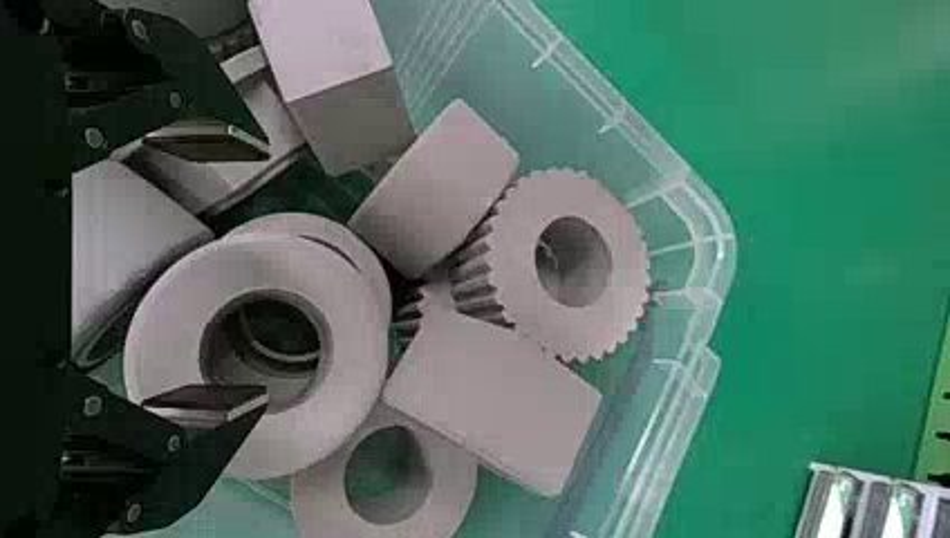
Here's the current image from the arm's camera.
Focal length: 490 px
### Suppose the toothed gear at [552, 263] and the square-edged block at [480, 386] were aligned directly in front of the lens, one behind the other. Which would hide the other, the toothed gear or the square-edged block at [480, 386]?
the square-edged block

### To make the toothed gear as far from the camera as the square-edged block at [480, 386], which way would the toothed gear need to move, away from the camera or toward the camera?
toward the camera

